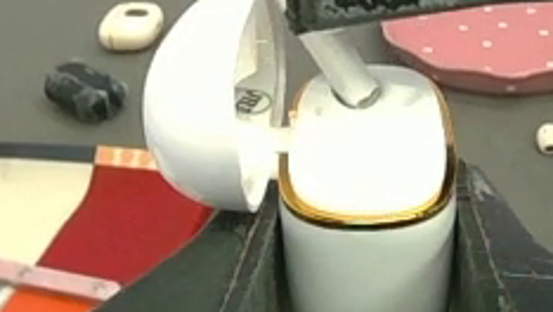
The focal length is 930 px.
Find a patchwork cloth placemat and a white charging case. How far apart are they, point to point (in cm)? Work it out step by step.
Patchwork cloth placemat: pixel (98, 211), depth ≈ 54.1 cm
White charging case: pixel (365, 176), depth ≈ 11.4 cm
Gap in the image plane ≈ 17.1 cm
Depth gap = 54.1 - 11.4 = 42.7 cm
Total distance = √(gap in the image plane² + depth gap²) = √(17.1² + 42.7²) = 46.0 cm
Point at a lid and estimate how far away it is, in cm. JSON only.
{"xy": [213, 93], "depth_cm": 10.9}
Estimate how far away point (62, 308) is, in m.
0.48
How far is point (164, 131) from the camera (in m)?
0.11
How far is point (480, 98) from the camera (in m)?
0.63
